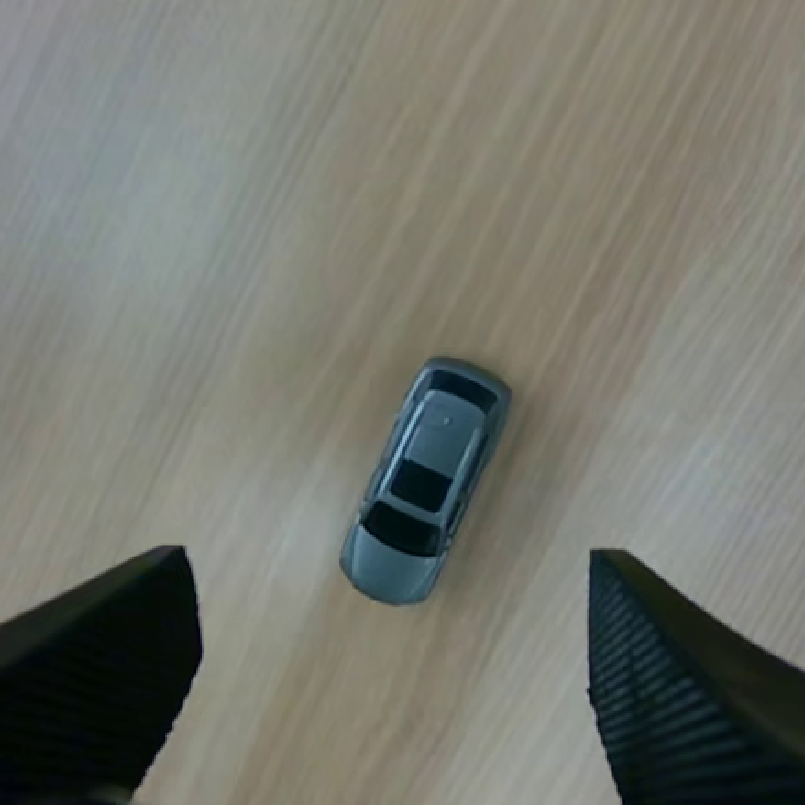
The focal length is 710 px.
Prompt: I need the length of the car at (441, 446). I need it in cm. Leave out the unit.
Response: 6.8

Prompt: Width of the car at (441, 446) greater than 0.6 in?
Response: Yes

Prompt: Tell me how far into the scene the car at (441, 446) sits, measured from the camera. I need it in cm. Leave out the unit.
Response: 18.3

